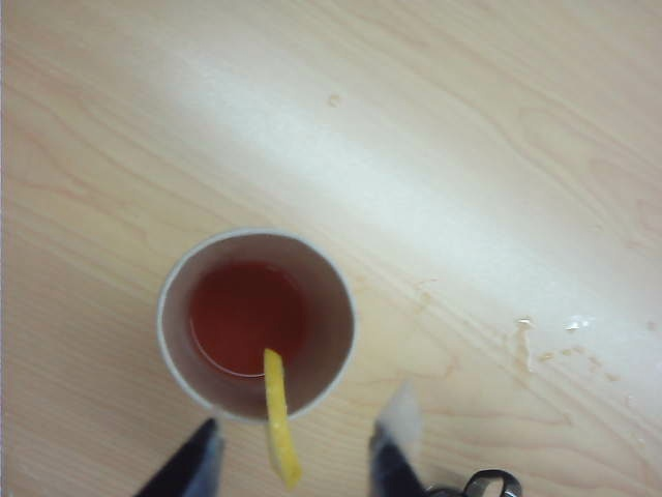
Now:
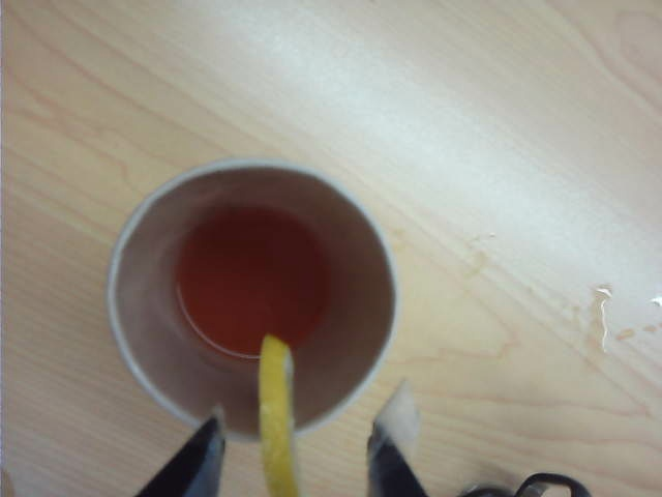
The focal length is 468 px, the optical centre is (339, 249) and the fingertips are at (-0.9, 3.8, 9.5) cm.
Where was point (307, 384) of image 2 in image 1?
[290, 389]
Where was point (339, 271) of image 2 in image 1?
[314, 309]
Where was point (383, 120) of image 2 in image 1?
[345, 193]
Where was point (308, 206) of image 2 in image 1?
[291, 260]
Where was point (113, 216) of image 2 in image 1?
[134, 271]
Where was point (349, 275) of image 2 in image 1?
[321, 311]
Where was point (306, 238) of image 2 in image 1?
[288, 285]
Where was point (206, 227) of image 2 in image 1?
[213, 275]
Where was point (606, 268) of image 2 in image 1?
[526, 304]
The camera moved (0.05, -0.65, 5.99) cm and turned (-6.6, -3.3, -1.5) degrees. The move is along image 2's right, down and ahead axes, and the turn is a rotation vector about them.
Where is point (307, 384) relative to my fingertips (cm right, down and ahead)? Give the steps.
In image 1: (290, 389)
Lens distortion: small
Corrected for the turn = (290, 389) rotated by (6.6, 3.3, 1.5) degrees = (315, 331)
Disparity in y = 331 - 384 = -53 px
Pixels from centre = 331 - 249 = 82 px
Depth = (focal length * move down - pixels from centre * move ahead) / disparity = (468 * (-0.65) - 82 * 5.99) / (-53) = (-304.2 - 491.18) / (-53) = -795.38 / (-53) = 15.0 cm
Right of the camera = (x - centre x) * depth / focal length = (307 - 339) * 15.0 / 468 = -1.0 cm
Down from the camera = (y - centre y) * depth / focal length = (384 - 249) * 15.0 / 468 = 4.3 cm
Offset = (right, down, depth) - fingertips = (-1.0, 4.3, 15.0) - (-0.9, 3.8, 9.5) = (-0.1, 0.5, 5.5) cm
Is that point where the fingertips would close? no
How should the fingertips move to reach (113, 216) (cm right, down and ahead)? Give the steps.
In image 1: (134, 271)
Lens distortion: small
Corrected for the turn = (134, 271) rotated by (6.6, 3.3, 1.5) degrees = (165, 212)
Disparity in x = 165 - 113 = 52 px
Pixels from centre = 165 - 339 = -174 px
Depth = (focal length * move right - pixels from centre * move ahead) / disparity = (468 * 0.05 - (-174) * 5.99) / 52 = (23.4 - (-1042.26)) / 52 = 1065.66 / 52 = 20.5 cm
Right of the camera = (x - centre x) * depth / focal length = (113 - 339) * 20.5 / 468 = -9.9 cm
Down from the camera = (y - centre y) * depth / focal length = (216 - 249) * 20.5 / 468 = -1.4 cm
Offset = (right, down, depth) - fingertips = (-9.9, -1.4, 20.5) - (-0.9, 3.8, 9.5) = (-9.0, -5.2, 11.0) cm
Is that point where the fingertips would close? no
